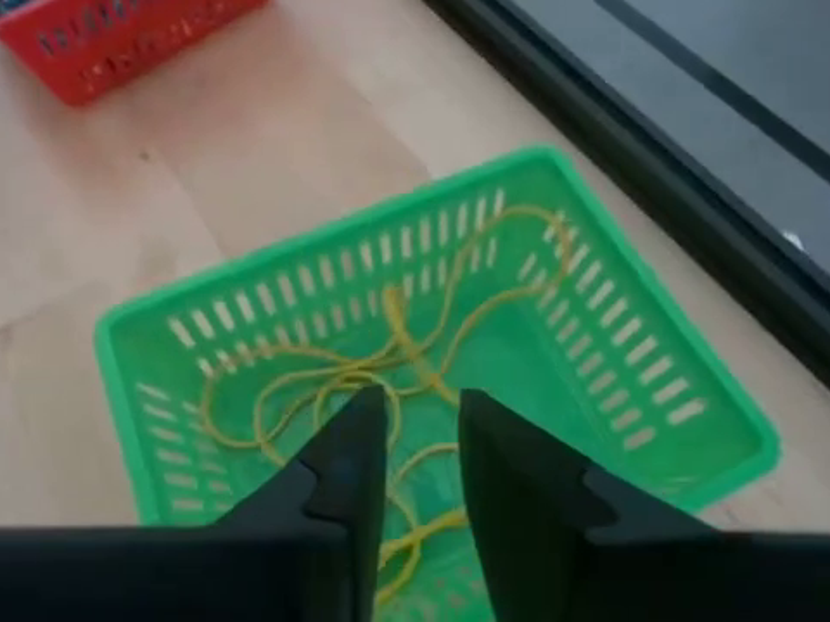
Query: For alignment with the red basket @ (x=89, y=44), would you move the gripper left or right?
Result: Left.
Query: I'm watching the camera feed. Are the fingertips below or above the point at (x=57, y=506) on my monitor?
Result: Above.
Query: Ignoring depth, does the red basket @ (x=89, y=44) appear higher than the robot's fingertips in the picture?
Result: Yes.
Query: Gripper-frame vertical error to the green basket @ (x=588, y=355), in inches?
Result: Down 1.0 inches.
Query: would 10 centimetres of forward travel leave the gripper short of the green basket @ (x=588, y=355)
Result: No.
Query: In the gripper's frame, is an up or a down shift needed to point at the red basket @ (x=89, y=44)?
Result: Up.
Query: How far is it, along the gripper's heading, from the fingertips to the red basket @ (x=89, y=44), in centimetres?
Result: 17.9 centimetres.
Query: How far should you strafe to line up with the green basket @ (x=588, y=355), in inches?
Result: Right 2.4 inches.
